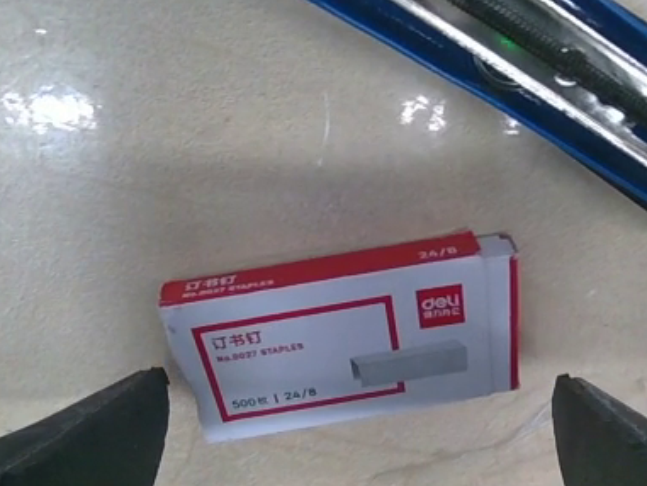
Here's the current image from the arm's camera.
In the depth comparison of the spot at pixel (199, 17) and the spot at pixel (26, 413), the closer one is the spot at pixel (199, 17).
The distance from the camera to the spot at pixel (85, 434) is 11.0 cm.
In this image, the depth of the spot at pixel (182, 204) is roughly 14.1 cm.
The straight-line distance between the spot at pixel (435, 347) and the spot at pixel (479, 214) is 3.1 cm.
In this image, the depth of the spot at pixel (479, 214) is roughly 14.3 cm.
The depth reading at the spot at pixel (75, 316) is 15.3 cm.
